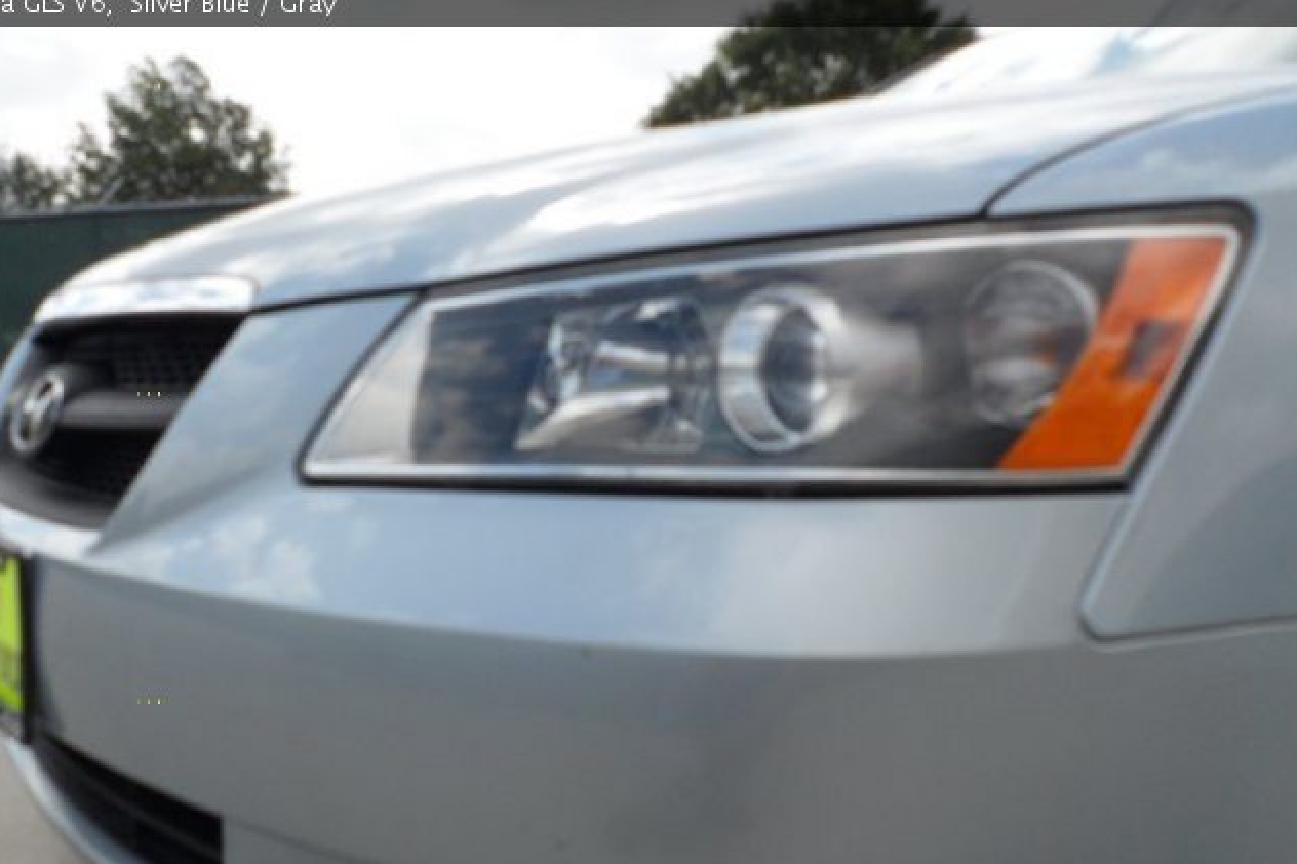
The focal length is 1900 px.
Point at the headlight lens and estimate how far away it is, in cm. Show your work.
Pixel: (799, 362)
Edges: (323, 427), (1201, 329)
Span in pixels = √((1201 - 323)² + (427 - 329)²) = 883 px
True span ≈ 47.8 cm
Distance = focal length × true span / span in pixels = 1900 × 47.8 / 883 = 102.9 cm
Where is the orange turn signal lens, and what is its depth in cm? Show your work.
Pixel: (1127, 358)
Edges: (1041, 470), (1209, 234)
Span in pixels = √((1209 - 1041)² + (470 - 234)²) = 290 px
True span ≈ 15.0 cm
Distance = focal length × true span / span in pixels = 1900 × 15.0 / 290 = 98.3 cm
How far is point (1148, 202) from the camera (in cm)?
100.1
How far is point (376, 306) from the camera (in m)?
1.19
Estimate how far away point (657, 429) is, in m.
1.06
